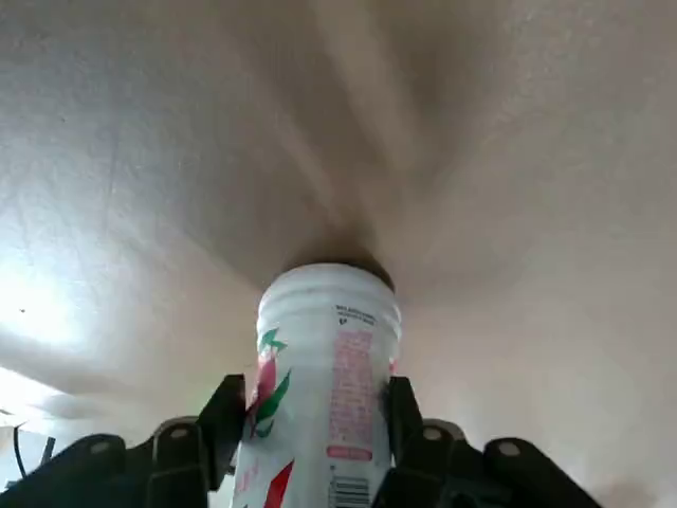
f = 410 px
| closer to viewer point column 589, row 345 vs the red-and-green label seen at column 318, row 370 | The red-and-green label seen at column 318, row 370 |
| measured distance point column 196, row 203 to point column 571, row 79 | 5.0 inches |
| point column 589, row 157 depth estimate | 4.7 inches |
| point column 53, row 329 depth | 10.8 inches |
| point column 196, row 203 z-depth | 6.2 inches |
